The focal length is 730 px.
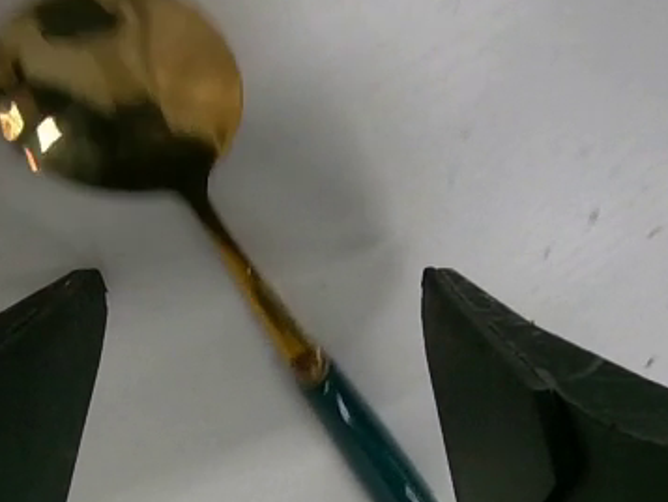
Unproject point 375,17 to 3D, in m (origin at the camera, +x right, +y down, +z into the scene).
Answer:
(0.007, -0.041, 0.128)

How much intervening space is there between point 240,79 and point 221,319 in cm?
5.6

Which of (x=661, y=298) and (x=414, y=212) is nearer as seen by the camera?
(x=414, y=212)

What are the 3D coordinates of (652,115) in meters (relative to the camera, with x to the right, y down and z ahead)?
(0.068, -0.029, 0.159)

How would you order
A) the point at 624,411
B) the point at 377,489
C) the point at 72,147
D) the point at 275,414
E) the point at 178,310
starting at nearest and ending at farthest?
the point at 624,411
the point at 72,147
the point at 178,310
the point at 275,414
the point at 377,489

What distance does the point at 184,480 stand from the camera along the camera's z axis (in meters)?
0.190

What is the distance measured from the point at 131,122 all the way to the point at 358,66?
42 mm

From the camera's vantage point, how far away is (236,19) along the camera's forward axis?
0.122 metres

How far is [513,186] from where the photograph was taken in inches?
6.32

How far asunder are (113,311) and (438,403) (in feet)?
0.224

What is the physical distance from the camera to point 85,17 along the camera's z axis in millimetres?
112

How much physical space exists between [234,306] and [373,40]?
0.210ft

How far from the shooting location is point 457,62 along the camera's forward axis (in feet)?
0.454

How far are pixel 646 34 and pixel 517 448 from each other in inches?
3.79

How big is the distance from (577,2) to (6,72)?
10.3cm

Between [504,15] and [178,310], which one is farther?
[178,310]

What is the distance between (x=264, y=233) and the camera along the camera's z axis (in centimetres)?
15.0

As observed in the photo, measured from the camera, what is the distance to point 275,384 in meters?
0.178

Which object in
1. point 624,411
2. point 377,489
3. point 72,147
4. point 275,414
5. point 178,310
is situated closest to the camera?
point 624,411

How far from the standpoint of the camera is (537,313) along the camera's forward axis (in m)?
0.187

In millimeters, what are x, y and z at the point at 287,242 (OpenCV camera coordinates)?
(-10, -2, 153)

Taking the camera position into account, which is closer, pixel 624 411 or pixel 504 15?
pixel 624 411

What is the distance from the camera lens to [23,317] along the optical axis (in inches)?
4.36
